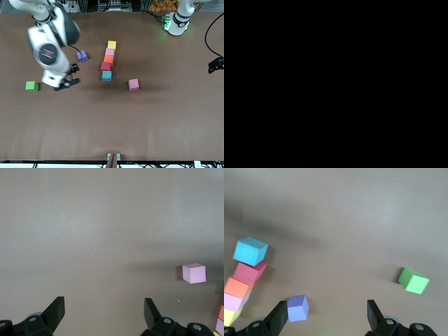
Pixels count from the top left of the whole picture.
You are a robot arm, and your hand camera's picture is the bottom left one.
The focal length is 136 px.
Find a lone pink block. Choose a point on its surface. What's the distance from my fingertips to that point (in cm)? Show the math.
Where the fingertips would meet: at (104, 304), depth: about 16.4 cm
Lone pink block: at (193, 273), depth: about 52.2 cm
Forward = object depth - fingertip depth = 52.2 - 16.4 = 35.8 cm
Right of the fingertips: about 32.3 cm
Down from the fingertips: about 1.4 cm
Distance = sqrt(forward^2 + right^2 + down^2) = sqrt(35.8^2 + 32.3^2 + 1.4^2) = 48.2 cm
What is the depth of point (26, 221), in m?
0.56
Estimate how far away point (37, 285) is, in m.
0.60
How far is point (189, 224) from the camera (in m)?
0.55
